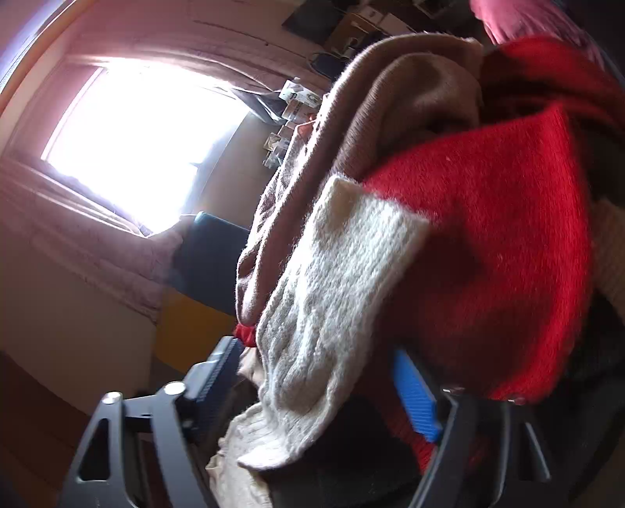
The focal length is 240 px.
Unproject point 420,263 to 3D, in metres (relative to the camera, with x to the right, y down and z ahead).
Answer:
(0.052, -0.005, 0.106)

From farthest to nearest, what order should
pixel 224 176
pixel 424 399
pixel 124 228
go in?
pixel 224 176
pixel 124 228
pixel 424 399

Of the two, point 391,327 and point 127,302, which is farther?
point 127,302

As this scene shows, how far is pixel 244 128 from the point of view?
48.16 inches

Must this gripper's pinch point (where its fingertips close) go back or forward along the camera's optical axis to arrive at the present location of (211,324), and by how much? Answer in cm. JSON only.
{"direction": "forward", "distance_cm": 84.1}

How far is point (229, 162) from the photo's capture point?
121.6 cm

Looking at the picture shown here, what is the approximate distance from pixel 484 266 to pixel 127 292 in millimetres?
1337

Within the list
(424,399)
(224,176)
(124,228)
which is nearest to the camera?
(424,399)

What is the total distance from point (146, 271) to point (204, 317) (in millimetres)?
371

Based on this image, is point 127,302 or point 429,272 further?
point 127,302

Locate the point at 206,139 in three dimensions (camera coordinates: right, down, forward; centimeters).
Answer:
(-63.0, -81.0, 119.7)

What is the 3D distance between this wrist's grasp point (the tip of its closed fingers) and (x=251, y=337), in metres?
0.258

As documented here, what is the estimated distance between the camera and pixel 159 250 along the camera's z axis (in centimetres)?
93.1

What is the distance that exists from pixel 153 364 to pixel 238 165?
117.2 cm

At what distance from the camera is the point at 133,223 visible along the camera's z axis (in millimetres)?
925

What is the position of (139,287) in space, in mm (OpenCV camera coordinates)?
(-834, 71, 958)

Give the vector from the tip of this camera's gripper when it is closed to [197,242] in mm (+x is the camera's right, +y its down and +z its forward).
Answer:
(-500, -170, 843)

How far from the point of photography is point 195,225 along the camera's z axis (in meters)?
0.993

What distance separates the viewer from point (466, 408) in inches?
2.13

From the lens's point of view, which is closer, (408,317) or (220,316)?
(408,317)

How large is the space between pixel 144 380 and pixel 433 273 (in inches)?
62.53

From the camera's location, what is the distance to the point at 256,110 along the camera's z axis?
3.841ft

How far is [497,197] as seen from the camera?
0.083 m

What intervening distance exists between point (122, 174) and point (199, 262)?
848 mm

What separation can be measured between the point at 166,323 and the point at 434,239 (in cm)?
116.5

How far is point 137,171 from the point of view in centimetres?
107.0

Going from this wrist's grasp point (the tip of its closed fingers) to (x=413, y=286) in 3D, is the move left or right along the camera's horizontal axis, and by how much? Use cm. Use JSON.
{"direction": "right", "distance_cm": 4.8}
